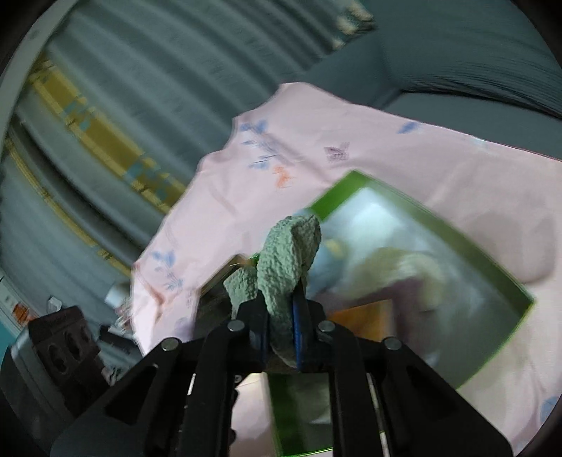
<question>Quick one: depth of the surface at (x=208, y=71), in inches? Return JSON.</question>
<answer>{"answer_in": 31.9}</answer>
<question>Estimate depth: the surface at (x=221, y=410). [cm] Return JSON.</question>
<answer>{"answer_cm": 4.2}</answer>
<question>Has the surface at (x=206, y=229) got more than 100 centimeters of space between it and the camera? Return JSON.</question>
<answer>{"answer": false}</answer>
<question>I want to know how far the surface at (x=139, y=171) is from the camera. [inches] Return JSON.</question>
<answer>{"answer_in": 37.6}</answer>
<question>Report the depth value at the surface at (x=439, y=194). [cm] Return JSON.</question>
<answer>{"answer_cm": 23.8}</answer>
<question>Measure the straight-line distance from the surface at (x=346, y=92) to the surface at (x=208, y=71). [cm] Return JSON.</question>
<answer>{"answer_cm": 72.8}</answer>
